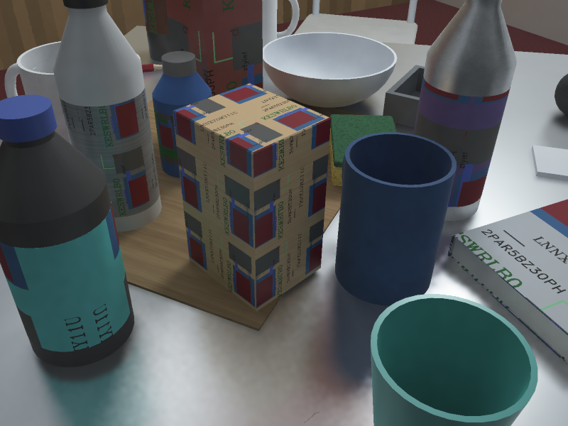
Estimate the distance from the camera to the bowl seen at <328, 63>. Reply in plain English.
It's roughly 74.1 centimeters from the lens.

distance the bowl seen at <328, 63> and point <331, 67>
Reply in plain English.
About 0.7 centimeters, straight-line.

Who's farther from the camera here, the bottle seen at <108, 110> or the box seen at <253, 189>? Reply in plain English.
The bottle is farther.

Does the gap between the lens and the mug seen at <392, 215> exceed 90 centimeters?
no

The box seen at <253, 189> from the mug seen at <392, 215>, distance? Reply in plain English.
It comes to 9.3 centimeters.

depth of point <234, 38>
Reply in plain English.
The depth is 52.5 centimeters.

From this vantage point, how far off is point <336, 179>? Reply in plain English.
It's 52.2 centimeters away.

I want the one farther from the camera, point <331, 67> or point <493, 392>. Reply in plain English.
Point <331, 67>, it's more distant.

